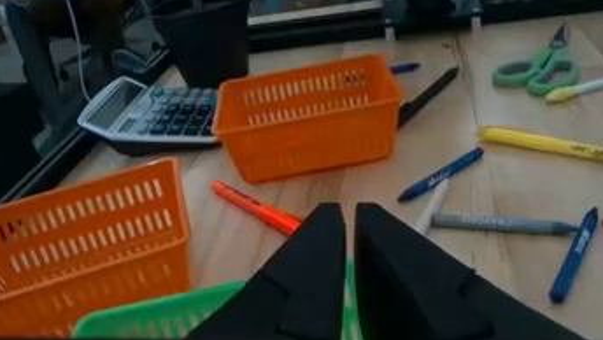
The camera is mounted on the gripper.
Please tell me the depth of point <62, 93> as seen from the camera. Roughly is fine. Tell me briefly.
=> The depth of point <62, 93> is 115 inches.
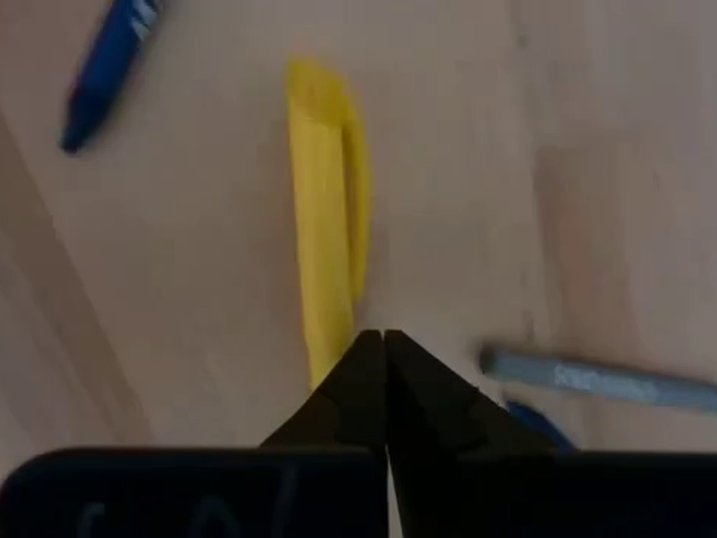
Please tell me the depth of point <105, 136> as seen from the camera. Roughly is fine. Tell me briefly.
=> The depth of point <105, 136> is 4 inches.
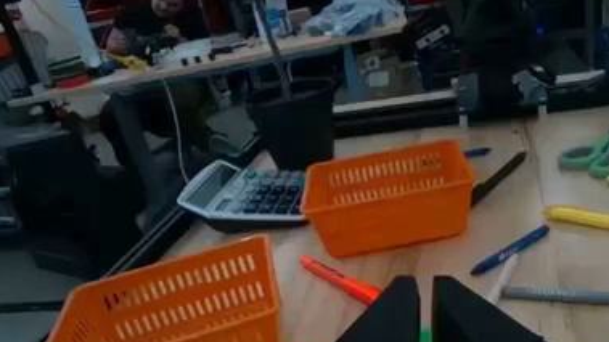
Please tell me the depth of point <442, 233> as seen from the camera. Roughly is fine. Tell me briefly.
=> The depth of point <442, 233> is 18 inches.
